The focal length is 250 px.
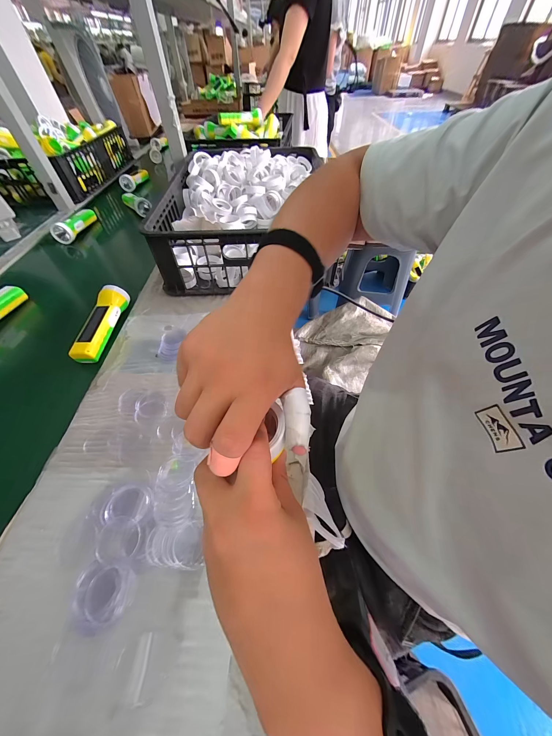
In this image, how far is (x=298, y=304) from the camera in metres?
0.222

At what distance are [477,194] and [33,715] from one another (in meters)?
0.554

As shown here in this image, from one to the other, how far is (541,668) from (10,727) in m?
0.389

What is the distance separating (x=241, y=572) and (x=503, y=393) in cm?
20.1

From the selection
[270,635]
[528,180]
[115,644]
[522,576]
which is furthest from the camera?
[115,644]

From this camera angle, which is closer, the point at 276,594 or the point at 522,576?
the point at 276,594

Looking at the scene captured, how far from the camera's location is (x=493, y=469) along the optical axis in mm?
178

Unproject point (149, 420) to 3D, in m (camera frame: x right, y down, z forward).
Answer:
(-0.186, 0.078, 0.368)

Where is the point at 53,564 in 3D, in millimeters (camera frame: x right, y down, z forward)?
(-234, 207, 263)

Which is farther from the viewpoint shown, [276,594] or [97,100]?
[97,100]

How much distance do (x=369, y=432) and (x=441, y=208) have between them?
0.236m

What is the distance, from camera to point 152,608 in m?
0.244

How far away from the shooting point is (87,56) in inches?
40.94

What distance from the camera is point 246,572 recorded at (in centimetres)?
13.6

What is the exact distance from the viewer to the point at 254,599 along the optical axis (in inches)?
5.22

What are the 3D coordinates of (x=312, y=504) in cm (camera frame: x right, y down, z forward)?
(4.4, 16.6, 30.5)

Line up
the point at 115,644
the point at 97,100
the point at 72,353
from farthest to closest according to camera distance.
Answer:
the point at 97,100, the point at 72,353, the point at 115,644

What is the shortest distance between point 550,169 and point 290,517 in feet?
0.933

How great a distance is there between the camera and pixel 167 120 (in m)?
0.674

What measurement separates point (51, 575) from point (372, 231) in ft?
1.637

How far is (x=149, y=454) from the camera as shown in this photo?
0.340 metres

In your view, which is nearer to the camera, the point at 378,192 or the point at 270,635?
the point at 270,635

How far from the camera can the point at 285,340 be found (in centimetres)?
19.8
